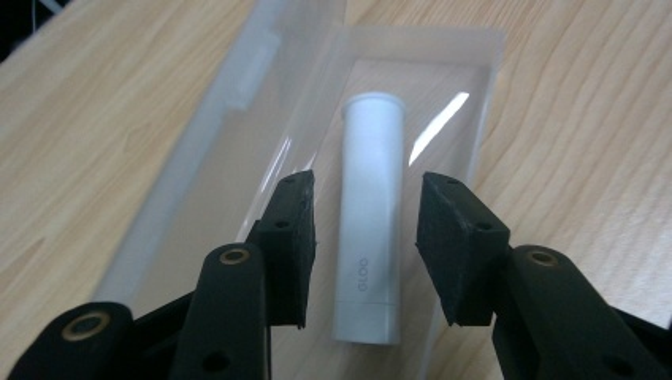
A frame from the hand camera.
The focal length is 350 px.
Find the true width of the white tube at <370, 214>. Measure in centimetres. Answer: 1.8cm.
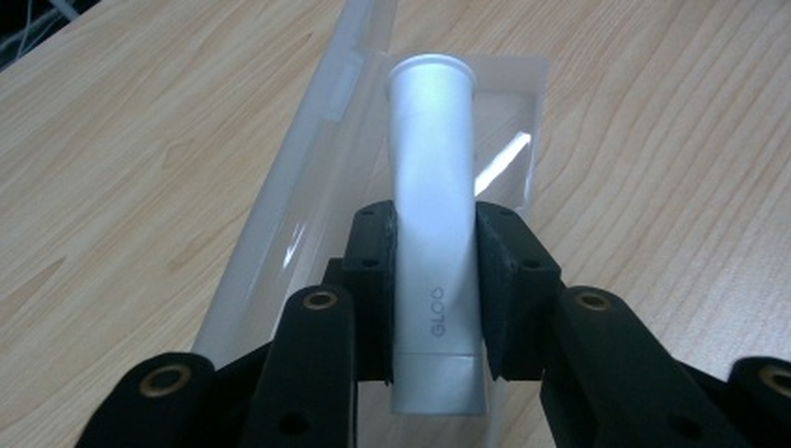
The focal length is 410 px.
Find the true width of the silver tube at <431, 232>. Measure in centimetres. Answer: 1.8cm.
